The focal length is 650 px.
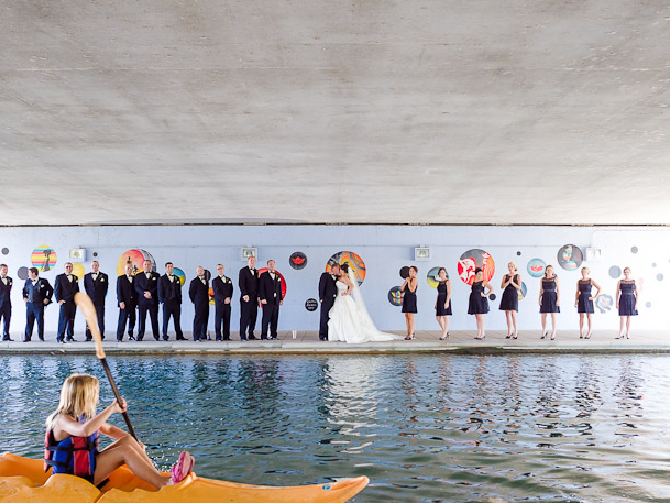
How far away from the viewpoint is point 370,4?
5126mm

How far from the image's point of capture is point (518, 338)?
1687 cm

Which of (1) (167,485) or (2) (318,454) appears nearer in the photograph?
(1) (167,485)

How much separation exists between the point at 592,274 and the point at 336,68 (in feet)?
55.2

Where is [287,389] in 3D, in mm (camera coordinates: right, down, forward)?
(-703, 2054, 9552)

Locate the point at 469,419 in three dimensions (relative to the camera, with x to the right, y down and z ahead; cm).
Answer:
(154, 193, 732)

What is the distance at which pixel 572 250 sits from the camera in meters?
20.8

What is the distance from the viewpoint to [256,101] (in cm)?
757

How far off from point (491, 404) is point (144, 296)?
1134 cm

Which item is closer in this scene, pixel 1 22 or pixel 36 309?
pixel 1 22

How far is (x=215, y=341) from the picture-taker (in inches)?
653

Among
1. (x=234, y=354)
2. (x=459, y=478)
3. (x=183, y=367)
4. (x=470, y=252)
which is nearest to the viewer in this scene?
(x=459, y=478)

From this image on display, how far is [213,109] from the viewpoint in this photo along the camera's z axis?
786cm

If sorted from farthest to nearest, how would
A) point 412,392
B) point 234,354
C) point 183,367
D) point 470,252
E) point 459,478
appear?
point 470,252
point 234,354
point 183,367
point 412,392
point 459,478

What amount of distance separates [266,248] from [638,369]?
11651 millimetres

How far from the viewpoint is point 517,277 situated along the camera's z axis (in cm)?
1713

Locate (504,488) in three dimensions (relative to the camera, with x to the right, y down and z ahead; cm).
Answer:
(131, 183, 493)

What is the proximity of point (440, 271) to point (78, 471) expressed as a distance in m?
14.0

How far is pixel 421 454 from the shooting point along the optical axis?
19.3ft

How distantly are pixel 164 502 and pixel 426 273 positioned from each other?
16.8m

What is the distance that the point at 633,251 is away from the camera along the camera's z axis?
68.5ft

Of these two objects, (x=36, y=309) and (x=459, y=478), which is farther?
(x=36, y=309)

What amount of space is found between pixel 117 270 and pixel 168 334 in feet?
9.43
